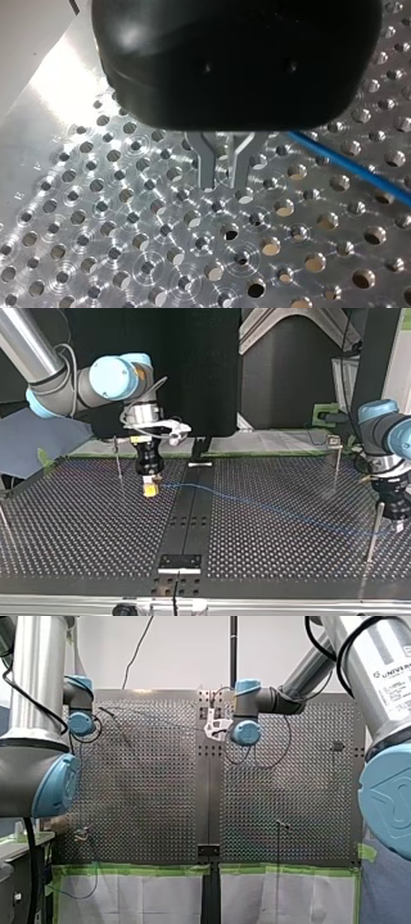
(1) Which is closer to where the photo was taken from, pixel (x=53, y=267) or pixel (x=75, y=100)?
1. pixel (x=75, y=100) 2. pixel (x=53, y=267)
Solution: 2. pixel (x=53, y=267)
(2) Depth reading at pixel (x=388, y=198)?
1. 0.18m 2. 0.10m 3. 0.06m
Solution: 1. 0.18m
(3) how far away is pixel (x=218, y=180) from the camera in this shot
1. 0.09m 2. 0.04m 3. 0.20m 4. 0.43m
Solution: 3. 0.20m
